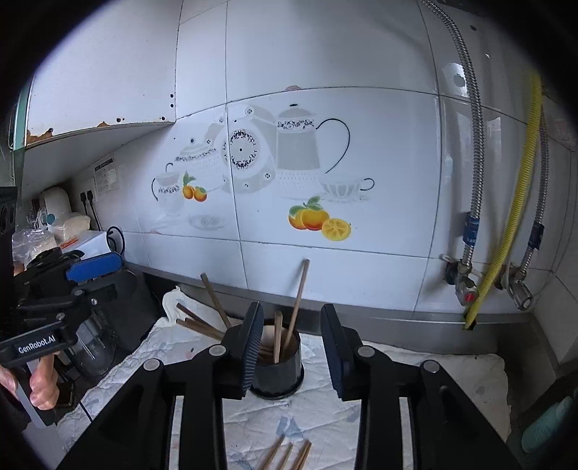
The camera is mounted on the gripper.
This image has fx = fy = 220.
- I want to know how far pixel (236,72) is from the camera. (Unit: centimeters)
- 26.9 cm.
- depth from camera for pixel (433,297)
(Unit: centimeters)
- 32.3 cm.
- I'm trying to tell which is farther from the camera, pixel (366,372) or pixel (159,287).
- Pixel (159,287).
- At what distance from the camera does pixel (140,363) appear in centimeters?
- 36.7 cm.
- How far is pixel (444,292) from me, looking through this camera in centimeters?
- 31.3 cm.
